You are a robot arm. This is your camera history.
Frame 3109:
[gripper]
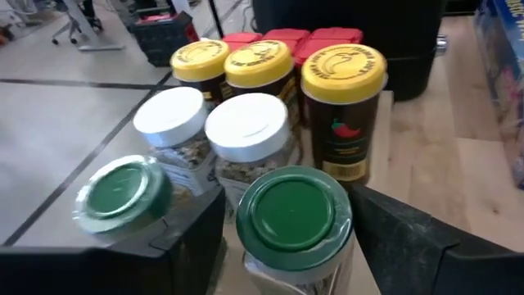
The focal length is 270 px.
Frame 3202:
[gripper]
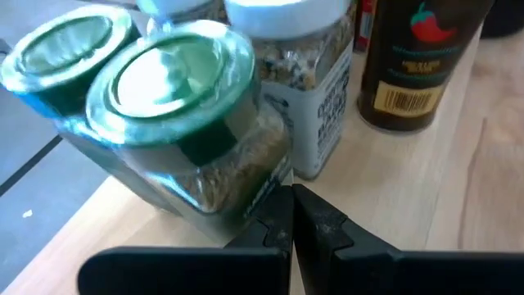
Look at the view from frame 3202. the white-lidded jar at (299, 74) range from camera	4 in.
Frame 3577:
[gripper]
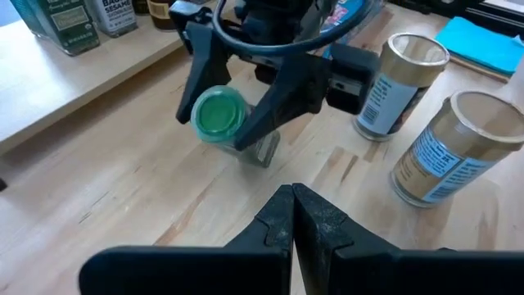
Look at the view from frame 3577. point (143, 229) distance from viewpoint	10 in.
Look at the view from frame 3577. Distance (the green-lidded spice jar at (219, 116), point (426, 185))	8 in.
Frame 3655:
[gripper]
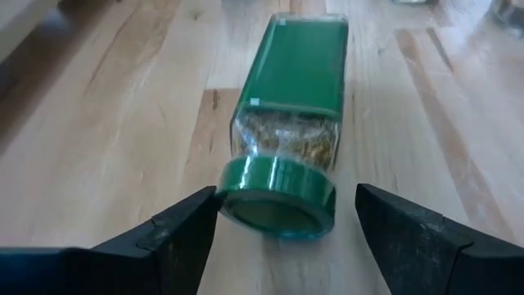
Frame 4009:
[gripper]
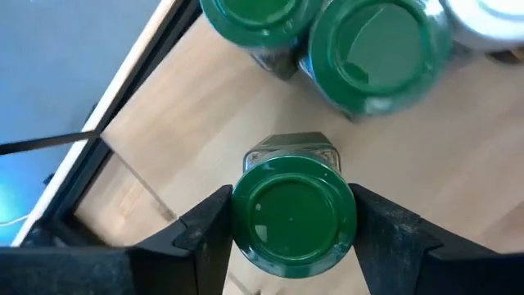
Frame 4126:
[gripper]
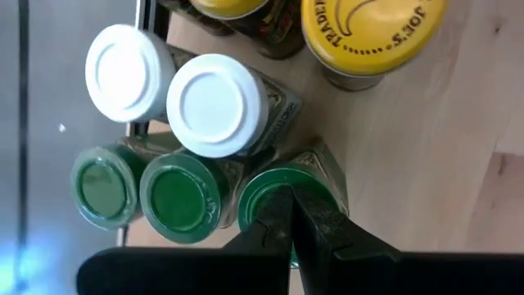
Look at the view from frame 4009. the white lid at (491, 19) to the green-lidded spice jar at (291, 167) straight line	3 in.
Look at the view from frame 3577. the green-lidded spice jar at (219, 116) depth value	7 in.
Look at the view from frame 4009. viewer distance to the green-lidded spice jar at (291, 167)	3 in.
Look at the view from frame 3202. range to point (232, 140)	3 in.
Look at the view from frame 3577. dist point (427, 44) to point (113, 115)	14 in.
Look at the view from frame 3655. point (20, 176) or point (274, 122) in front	Point (274, 122).
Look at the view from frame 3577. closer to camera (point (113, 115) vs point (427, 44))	Point (427, 44).
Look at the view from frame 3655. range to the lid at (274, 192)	3 in.
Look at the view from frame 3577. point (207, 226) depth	10 in.
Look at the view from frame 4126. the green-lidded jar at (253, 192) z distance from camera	4 in.
